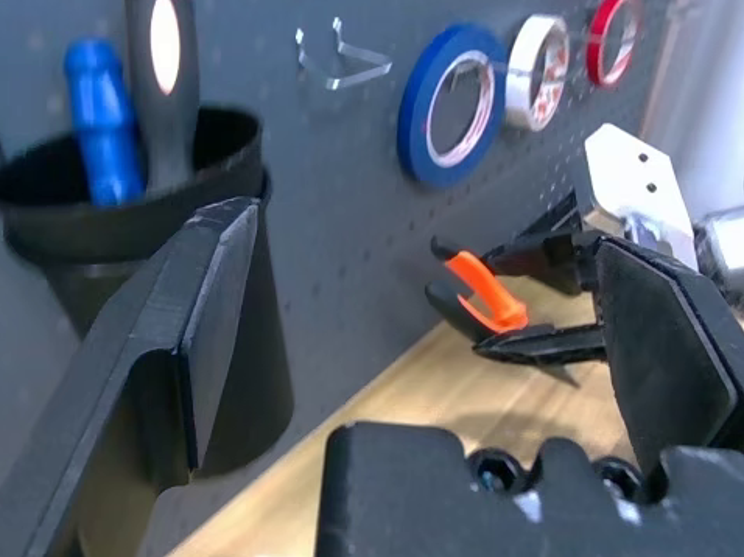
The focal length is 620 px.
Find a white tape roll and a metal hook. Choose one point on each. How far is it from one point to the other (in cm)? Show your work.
White tape roll: pixel (542, 35), depth ~ 45.2 cm
Metal hook: pixel (383, 64), depth ~ 36.0 cm
Offset across the image ~ 12.4 cm
Depth offset = 45.2 - 36.0 = 9.2 cm
Straight-line distance = sqrt(offset across the image**2 + depth offset**2) = sqrt(12.4**2 + 9.2**2) = 15.4 cm
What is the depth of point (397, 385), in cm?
51.1
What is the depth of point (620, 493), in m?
0.063
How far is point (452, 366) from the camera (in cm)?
53.4
